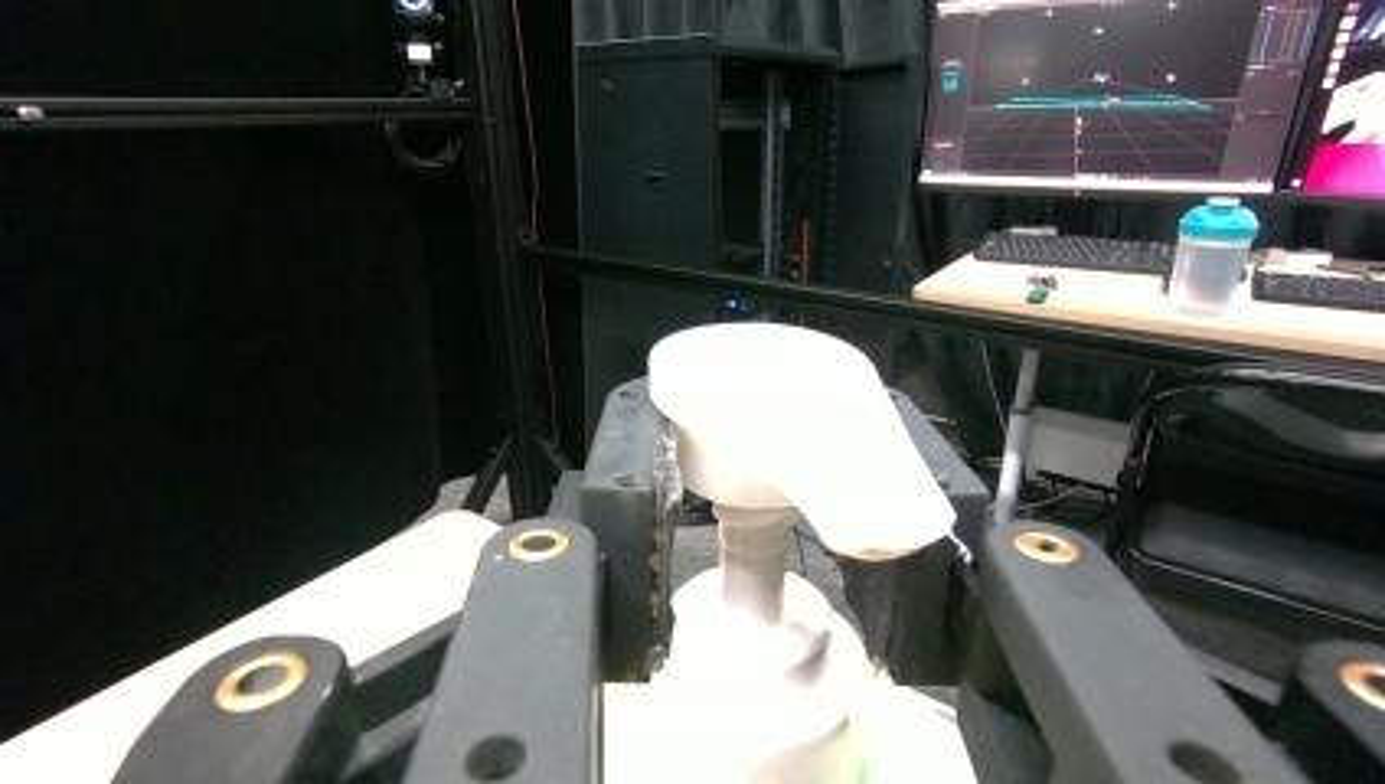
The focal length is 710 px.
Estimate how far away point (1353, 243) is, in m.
1.347
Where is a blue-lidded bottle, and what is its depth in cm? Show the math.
Position in the image: (1220, 227)
Endpoints: (1196, 316), (1226, 198)
Size in pixels = √((1226 - 1196)² + (316 - 198)²) = 122 px
True size ≈ 16.5 cm
Distance from the camera = focal length · true size / size in pixels = 710 · 16.5 / 122 = 96.0 cm
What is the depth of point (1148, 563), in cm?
102.4
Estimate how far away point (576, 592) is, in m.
0.065
